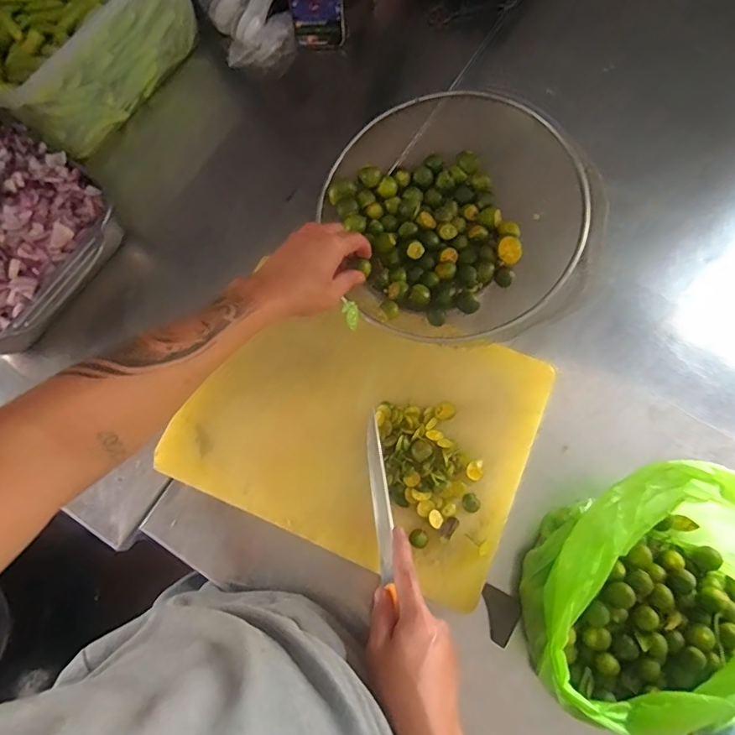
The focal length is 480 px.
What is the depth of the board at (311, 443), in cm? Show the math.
Endpoints: (190, 397), (499, 544)
Actual size ≈ 40.4 cm
Size in pixels = √((499 - 190)² + (544 - 397)²) = 342 px
Distance = focal length × actual size / size in pixels = 480 × 40.4 / 342 = 56.7 cm
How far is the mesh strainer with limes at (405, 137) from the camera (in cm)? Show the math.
Endpoints: (315, 216), (596, 216)
Actual size ≈ 34.3 cm
Size in pixels = 596 - 315 = 281 px
Distance = focal length × actual size / size in pixels = 480 × 34.3 / 281 = 58.6 cm
